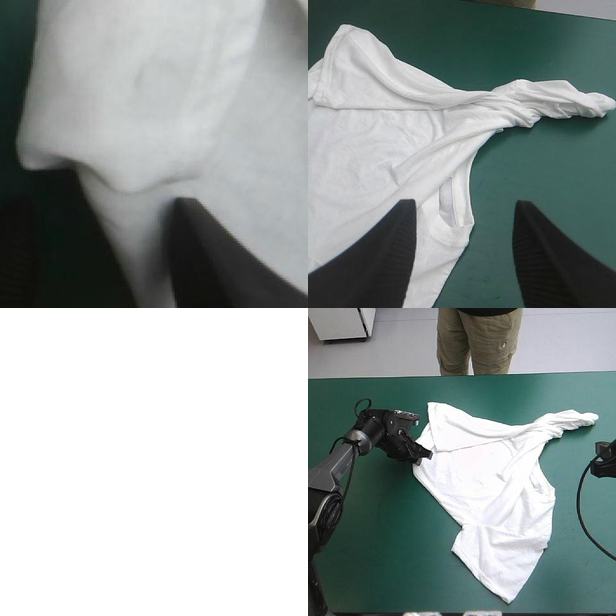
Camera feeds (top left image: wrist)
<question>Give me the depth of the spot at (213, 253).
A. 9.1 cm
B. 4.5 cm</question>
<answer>A. 9.1 cm</answer>
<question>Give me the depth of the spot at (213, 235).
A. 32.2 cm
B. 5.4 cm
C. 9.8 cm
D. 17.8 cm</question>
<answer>C. 9.8 cm</answer>
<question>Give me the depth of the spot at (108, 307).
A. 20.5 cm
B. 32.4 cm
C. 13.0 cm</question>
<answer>C. 13.0 cm</answer>
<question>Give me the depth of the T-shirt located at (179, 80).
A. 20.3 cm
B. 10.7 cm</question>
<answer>B. 10.7 cm</answer>
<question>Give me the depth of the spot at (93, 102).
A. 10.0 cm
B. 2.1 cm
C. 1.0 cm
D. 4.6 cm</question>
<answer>A. 10.0 cm</answer>
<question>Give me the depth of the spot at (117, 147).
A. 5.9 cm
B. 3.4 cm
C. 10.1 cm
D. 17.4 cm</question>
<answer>C. 10.1 cm</answer>
